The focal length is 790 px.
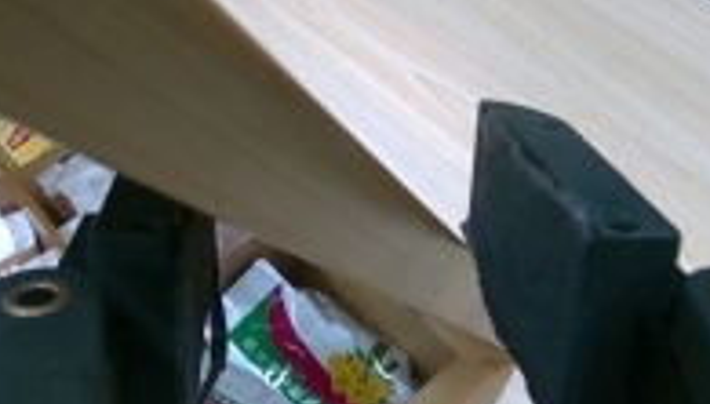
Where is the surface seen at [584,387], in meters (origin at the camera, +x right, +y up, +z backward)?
(0.021, -0.017, -0.078)

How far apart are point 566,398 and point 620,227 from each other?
0.70 inches

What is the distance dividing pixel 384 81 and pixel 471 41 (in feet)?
0.19

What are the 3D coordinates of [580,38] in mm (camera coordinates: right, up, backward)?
(119, 88, -425)

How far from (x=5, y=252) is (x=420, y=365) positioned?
0.14 m

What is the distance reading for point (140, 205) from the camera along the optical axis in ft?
0.24

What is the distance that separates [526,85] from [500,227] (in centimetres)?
32.4

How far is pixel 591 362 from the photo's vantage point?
0.08m

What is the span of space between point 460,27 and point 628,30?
0.296ft

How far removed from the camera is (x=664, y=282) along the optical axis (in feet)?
0.24

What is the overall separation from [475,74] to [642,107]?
82 mm

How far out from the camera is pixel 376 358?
0.24m

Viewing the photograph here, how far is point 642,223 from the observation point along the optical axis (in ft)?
0.24

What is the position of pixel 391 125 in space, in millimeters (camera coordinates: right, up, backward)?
(17, 37, -379)

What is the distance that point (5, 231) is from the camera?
25.4cm

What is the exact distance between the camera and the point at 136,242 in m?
0.07

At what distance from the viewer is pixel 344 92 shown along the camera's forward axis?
0.39 meters

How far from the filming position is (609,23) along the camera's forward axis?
434mm
